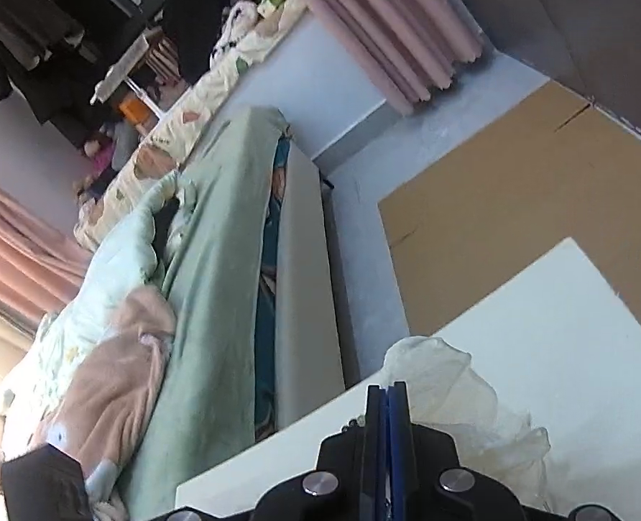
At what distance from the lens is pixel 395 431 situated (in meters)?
0.095

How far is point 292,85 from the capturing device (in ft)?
5.361

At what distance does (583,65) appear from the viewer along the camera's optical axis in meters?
0.842

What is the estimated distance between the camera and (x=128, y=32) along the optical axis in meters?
2.292

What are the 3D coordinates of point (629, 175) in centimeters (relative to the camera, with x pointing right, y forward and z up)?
(63.6, 74.9, 18.8)

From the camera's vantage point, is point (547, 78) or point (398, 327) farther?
point (547, 78)

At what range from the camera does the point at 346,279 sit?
128.6cm

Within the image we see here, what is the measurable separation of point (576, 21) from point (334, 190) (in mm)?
1140

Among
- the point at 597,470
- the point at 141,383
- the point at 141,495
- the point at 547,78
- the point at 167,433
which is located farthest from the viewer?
the point at 547,78

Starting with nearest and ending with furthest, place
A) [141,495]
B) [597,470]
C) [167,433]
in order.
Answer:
1. [597,470]
2. [141,495]
3. [167,433]

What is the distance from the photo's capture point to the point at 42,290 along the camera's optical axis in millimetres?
2064

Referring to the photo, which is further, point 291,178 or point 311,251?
point 291,178

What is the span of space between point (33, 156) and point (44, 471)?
2.633m

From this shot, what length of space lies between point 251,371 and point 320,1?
3.964ft

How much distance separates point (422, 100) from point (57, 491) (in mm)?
1781

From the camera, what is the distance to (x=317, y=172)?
1.683m

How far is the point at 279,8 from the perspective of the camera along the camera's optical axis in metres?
1.455

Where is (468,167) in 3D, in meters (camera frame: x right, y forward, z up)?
(0.414, 1.186, 0.267)

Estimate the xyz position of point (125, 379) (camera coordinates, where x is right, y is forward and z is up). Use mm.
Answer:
(-314, 636, -181)

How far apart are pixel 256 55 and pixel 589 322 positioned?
5.309 feet

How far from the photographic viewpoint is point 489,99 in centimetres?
132.6

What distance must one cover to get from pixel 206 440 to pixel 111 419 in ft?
0.620
